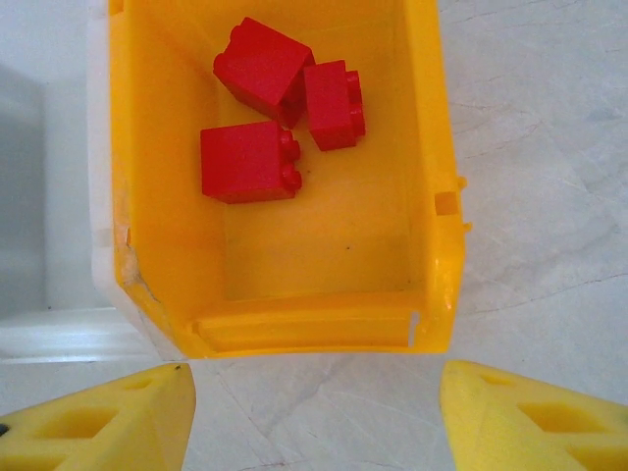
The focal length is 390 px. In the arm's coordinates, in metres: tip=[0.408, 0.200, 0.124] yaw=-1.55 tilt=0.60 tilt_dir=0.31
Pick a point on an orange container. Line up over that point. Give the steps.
Orange container: at (349, 265)
Where the gripper would land: (347, 338)
Error right in the image ≈ -0.001 m
Error up in the image ≈ 0.032 m
Image right, in the arm's axes = (cos(yaw), sin(yaw)) = (cos(-1.55), sin(-1.55)) = (0.021, -1.000)
Image up, in the arm's axes = (-sin(yaw), cos(yaw)) = (1.000, 0.021)
Move = error right × image right + error up × image up = -0.001 × (0.021, -1.000) + 0.032 × (1.000, 0.021) = (0.032, 0.002) m
New position = tip + move = (0.408, 0.200) + (0.032, 0.002) = (0.440, 0.202) m
Distance to move = √(0.032² + 0.002²) = 0.032 m
Lined up before the move (within 0.02 m)? 0.032 ≥ 0.02, so no
